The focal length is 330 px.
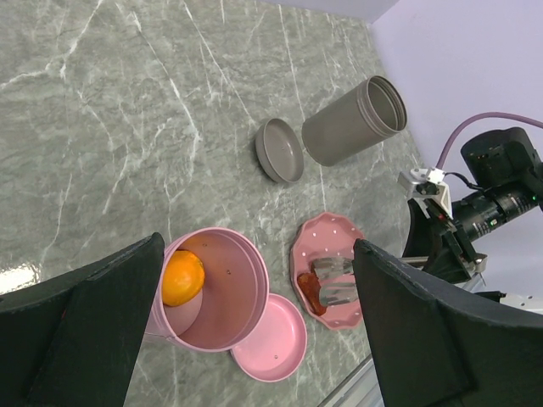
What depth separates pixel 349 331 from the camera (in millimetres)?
571

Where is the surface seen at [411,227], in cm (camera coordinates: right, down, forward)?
(21.5, 3.4, 50.7)

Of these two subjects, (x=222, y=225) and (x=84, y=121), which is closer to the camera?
(x=84, y=121)

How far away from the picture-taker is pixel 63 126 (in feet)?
1.28

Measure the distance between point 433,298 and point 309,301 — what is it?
455mm

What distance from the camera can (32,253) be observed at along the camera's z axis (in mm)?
340

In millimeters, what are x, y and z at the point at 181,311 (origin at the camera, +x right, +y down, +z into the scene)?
(-107, 129, 402)

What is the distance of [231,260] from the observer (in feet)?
1.16

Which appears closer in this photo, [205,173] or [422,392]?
[422,392]

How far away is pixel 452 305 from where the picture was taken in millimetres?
75

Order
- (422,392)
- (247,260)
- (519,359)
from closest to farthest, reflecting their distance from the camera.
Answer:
(519,359)
(422,392)
(247,260)

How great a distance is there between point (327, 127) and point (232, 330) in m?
0.39

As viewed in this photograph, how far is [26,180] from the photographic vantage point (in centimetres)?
35.4

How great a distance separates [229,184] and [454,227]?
31.8 centimetres

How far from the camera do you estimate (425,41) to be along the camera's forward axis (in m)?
0.86

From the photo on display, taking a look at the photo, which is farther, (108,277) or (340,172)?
(340,172)

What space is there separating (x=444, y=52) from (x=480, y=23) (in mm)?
92

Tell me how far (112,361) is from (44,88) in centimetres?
40.3

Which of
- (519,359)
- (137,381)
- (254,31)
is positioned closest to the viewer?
(519,359)

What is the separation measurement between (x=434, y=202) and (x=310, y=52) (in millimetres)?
443

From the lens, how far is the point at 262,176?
547mm

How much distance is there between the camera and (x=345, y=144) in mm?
577

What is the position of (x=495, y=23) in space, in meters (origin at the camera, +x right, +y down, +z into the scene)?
(0.509, -0.412, 0.742)
